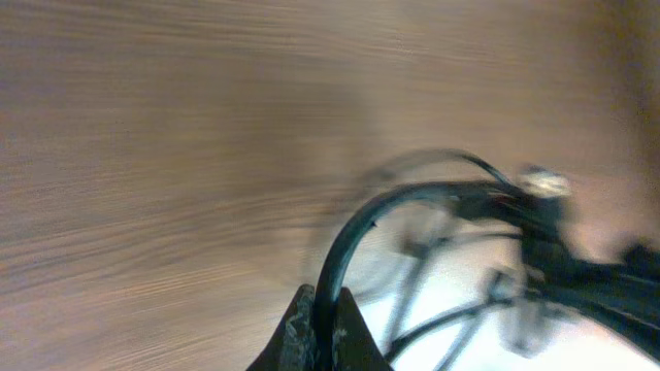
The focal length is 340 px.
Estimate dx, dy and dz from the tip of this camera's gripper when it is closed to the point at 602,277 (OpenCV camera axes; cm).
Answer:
(15.3, 1.7, 8.9)

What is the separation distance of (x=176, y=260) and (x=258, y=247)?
0.208 feet

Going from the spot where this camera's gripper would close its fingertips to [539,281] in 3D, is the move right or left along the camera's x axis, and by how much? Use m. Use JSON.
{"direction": "right", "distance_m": 0.133}

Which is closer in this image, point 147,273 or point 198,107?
point 147,273

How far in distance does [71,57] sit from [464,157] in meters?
0.408

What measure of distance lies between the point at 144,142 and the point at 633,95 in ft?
3.164

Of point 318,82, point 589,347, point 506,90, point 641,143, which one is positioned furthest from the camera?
point 641,143

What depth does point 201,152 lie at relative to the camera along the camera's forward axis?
0.268 m

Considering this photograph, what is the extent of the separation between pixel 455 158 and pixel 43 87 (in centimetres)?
40.2

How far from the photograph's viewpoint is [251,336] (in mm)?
272

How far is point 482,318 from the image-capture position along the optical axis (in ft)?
1.352

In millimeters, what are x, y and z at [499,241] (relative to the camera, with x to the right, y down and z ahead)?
(227, 74, 447)

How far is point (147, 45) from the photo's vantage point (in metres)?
0.257

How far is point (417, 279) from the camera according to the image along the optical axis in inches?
14.45

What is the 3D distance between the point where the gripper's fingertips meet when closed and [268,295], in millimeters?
204

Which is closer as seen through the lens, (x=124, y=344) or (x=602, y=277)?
(x=602, y=277)

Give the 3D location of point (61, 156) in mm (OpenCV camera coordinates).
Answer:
(-181, -20, 223)

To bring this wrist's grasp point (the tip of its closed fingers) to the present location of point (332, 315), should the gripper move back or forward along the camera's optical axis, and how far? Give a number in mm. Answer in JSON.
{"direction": "back", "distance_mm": 17}

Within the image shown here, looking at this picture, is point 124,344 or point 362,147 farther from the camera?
point 362,147

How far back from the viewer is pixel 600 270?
0.188m

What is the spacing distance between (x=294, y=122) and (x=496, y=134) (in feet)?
1.017

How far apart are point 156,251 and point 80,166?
0.078 m

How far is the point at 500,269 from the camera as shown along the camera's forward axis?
44.0cm

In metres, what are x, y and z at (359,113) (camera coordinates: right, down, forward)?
(0.030, -0.076, 0.353)

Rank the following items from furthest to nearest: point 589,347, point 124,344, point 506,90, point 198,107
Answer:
point 589,347 → point 506,90 → point 198,107 → point 124,344

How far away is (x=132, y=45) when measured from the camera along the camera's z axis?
0.827 feet

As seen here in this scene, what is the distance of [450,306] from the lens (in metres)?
0.388
